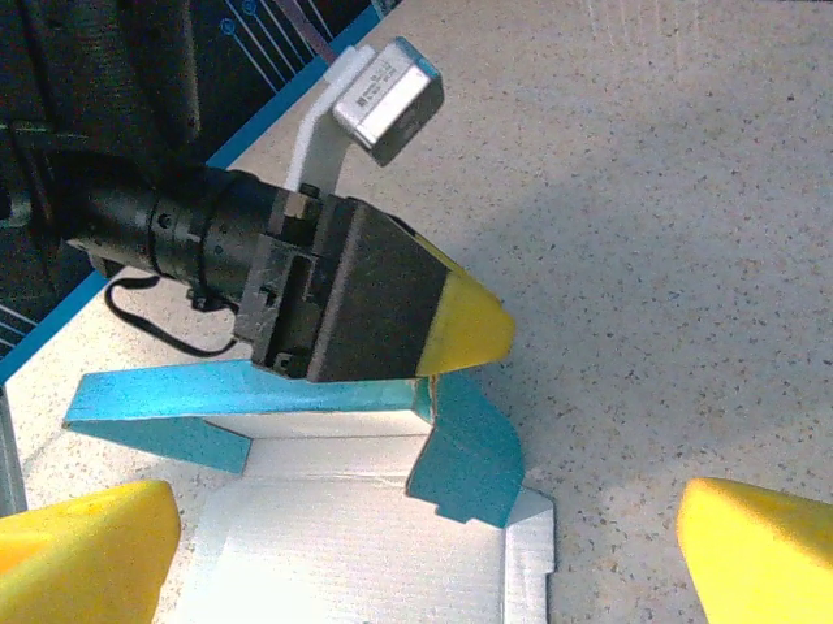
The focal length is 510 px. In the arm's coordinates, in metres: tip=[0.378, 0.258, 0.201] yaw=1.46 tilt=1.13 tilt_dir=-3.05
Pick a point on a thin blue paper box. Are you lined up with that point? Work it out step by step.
Thin blue paper box: pixel (154, 410)
Spot straight below the gripper: (583, 613)
Offset right in the picture ~ -0.155 m
Offset up in the picture ~ 0.073 m
Picture right, in the arm's axes = (cos(yaw), sin(yaw)) = (cos(1.46), sin(1.46)) = (0.111, 0.994)
Picture up, in the arm's axes = (-sin(yaw), cos(yaw)) = (-0.994, 0.111)
Move = offset right * picture right + offset up * picture up = -0.155 * (0.111, 0.994) + 0.073 * (-0.994, 0.111) = (-0.090, -0.146) m
Goal = tip + move = (0.378, 0.258) + (-0.090, -0.146) = (0.288, 0.112) m
Distance to move = sqrt((-0.090)**2 + (-0.146)**2) = 0.172 m
Lined up (within 0.02 m)? 0.172 >= 0.02, so no
